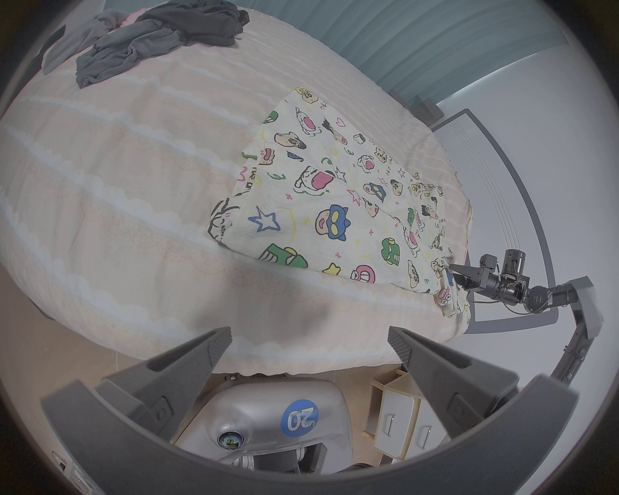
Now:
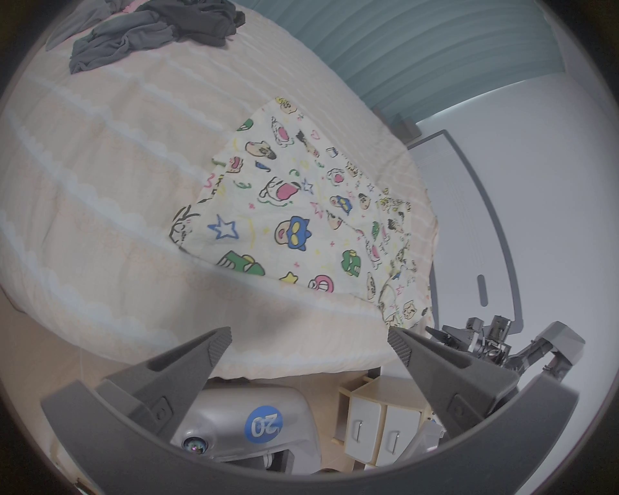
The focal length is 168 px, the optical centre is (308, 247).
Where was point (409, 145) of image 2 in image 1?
[433, 127]
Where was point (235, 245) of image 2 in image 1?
[277, 237]
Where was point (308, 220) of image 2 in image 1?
[346, 209]
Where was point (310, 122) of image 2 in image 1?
[333, 110]
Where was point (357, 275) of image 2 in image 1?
[397, 263]
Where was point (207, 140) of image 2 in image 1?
[234, 135]
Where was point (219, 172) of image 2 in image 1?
[251, 165]
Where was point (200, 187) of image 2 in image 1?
[234, 181]
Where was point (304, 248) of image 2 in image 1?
[344, 238]
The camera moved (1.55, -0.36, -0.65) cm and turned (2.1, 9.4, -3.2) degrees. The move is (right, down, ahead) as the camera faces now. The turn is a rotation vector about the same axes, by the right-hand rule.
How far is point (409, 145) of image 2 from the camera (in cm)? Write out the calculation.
In image 1: (433, 127)
Lens distortion: too large to triangulate
Depth: about 118.3 cm
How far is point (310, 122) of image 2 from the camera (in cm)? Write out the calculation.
In image 1: (333, 110)
Lens distortion: too large to triangulate
Depth: about 29.9 cm
